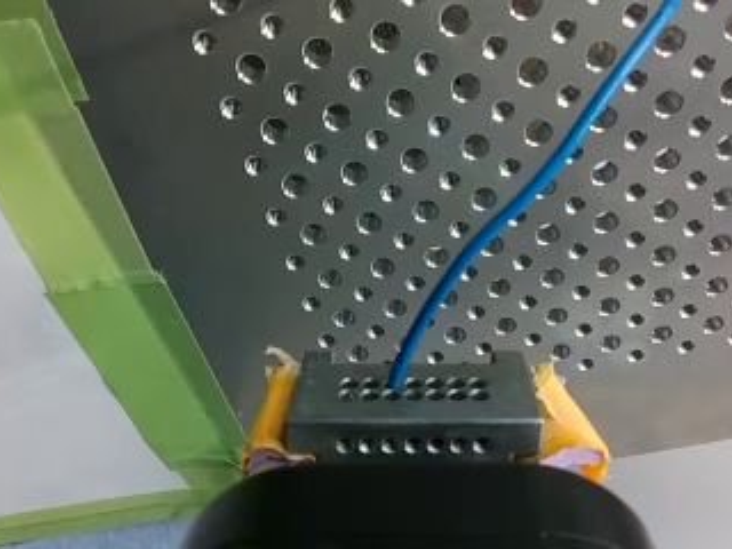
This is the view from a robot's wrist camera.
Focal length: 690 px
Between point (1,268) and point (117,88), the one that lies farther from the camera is point (1,268).
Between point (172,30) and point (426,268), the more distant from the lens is point (426,268).
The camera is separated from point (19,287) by 10 in.
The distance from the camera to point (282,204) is 9 in.
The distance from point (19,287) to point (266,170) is 4 in.
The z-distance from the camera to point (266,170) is 9 in.
